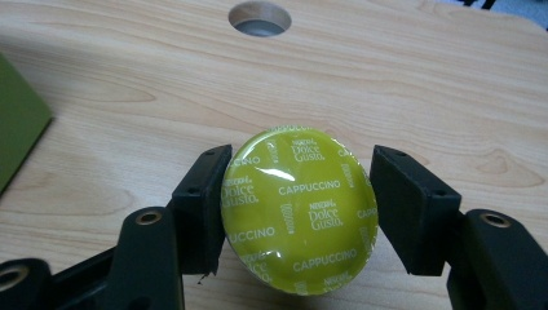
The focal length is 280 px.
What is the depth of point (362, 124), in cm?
17.1
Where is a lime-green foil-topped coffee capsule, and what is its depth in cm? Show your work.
Location: (299, 204)
Endpoints: (260, 133), (337, 287)
Size in the image = √((337 − 260)² + (287 − 133)²) = 172 px
Physical size ≈ 4.8 cm
Depth = focal length × physical size / size in the image = 280 × 4.8 / 172 = 7.8 cm
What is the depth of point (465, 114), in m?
0.185
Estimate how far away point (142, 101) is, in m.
0.166
